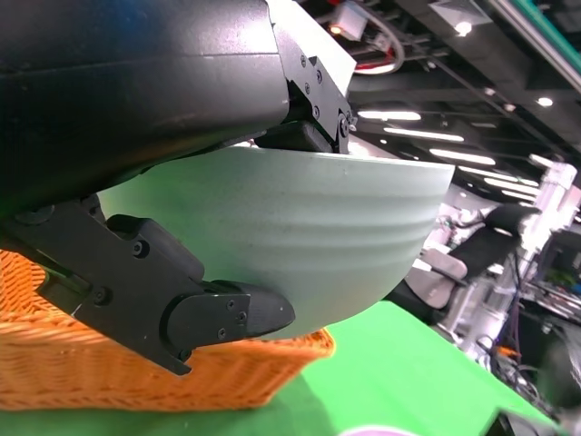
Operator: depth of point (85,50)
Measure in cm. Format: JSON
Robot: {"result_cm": 6.8}
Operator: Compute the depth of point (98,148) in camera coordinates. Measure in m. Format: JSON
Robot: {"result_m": 0.072}
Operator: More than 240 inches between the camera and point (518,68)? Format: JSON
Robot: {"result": false}
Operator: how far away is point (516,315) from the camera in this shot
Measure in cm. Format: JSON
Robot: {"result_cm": 237.1}
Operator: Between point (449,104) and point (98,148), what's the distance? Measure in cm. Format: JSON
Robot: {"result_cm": 618.0}
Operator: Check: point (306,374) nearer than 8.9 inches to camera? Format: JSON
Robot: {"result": false}
